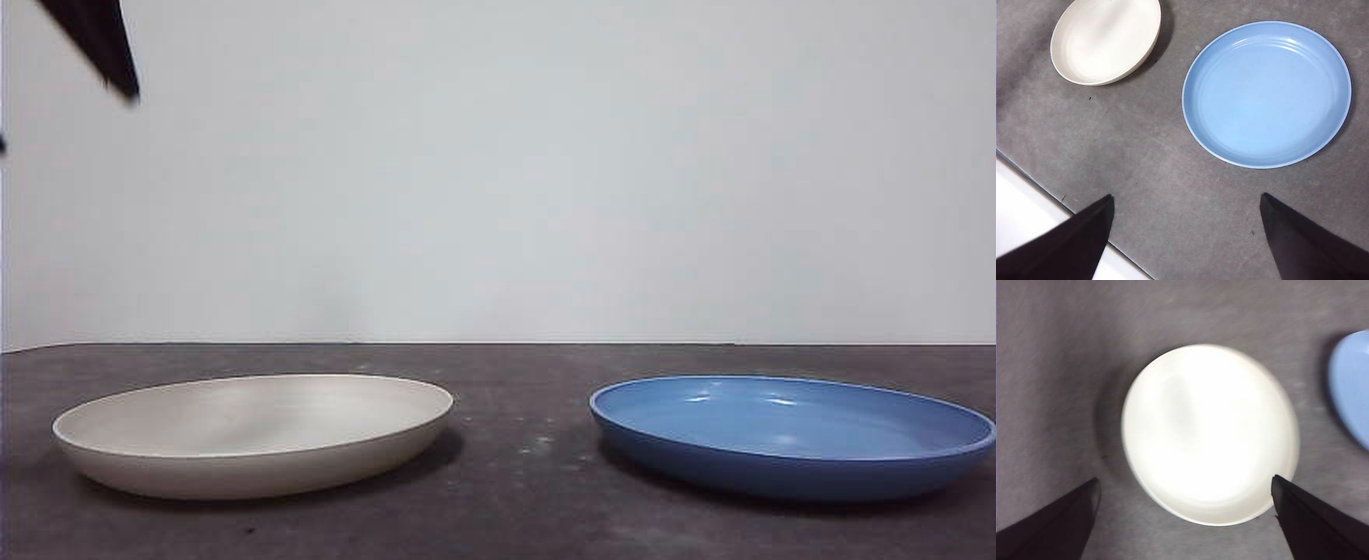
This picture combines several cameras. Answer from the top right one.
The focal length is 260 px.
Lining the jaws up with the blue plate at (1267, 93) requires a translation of 4.1 inches right and 0.1 inches up.
